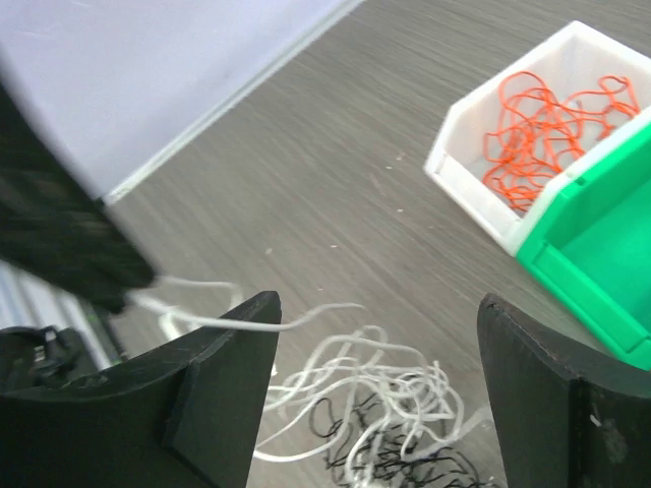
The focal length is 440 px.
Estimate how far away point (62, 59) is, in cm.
49.4
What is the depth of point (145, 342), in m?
0.431
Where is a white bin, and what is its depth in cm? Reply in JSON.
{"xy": [579, 55], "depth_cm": 38.6}
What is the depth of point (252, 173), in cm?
50.4
